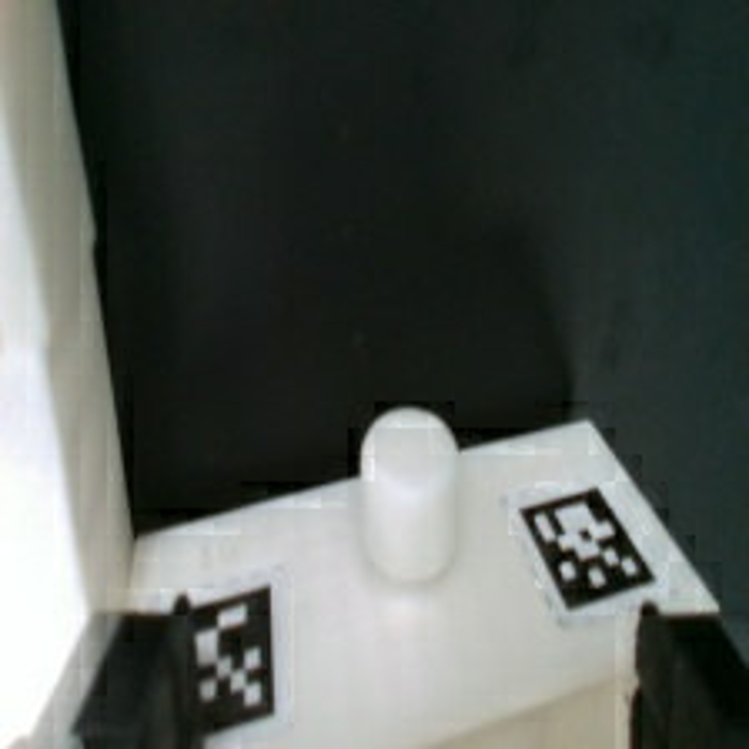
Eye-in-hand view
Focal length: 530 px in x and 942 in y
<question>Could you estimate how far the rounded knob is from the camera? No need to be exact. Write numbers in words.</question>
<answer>nine centimetres</answer>
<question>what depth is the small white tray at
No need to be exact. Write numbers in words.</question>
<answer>nine centimetres</answer>
